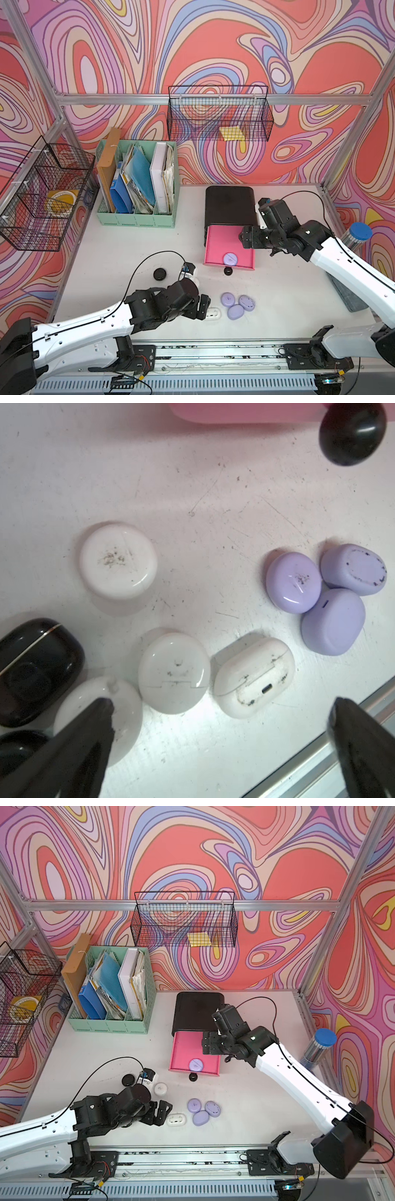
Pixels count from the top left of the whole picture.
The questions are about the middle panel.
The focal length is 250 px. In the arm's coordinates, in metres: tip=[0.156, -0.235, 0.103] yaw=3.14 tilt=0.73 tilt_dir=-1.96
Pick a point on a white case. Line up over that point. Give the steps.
White case: pixel (131, 712)
Going straight down, the gripper lands at: (186, 677)
Offset right in the picture ≈ -0.033 m
Offset up in the picture ≈ -0.019 m
Picture right, in the arm's axes = (cos(yaw), sin(yaw)) = (cos(3.14), sin(3.14)) = (-1.000, 0.002)
Picture up, in the arm's axes = (-sin(yaw), cos(yaw)) = (-0.002, -1.000)
Move = offset right × picture right + offset up × picture up = -0.033 × (-1.000, 0.002) + (-0.019) × (-0.002, -1.000) = (0.033, 0.019) m
Goal = tip + move = (0.156, -0.235) + (0.033, 0.019) = (0.189, -0.216) m
Distance to move = √(0.033² + 0.019²) = 0.038 m
Lined up to begin with (within 0.02 m)? 0.038 ≥ 0.02, so no
